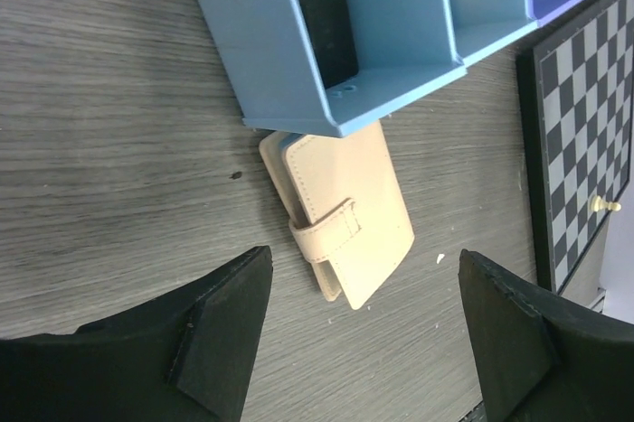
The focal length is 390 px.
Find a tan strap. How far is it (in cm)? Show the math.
Location: (321, 239)
Opposite edges: (298, 244), (358, 221)
Span in pixels = √((358 − 298)² + (244 − 221)²) = 64 px
Actual span ≈ 3.5 cm
Distance = focal length × actual span ÷ span in pixels = 390 × 3.5 ÷ 64 = 21.3 cm
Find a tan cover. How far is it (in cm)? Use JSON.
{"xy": [332, 173], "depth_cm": 19.4}
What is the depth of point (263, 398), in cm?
22.1
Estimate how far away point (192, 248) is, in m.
0.178
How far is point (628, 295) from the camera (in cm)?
71.7
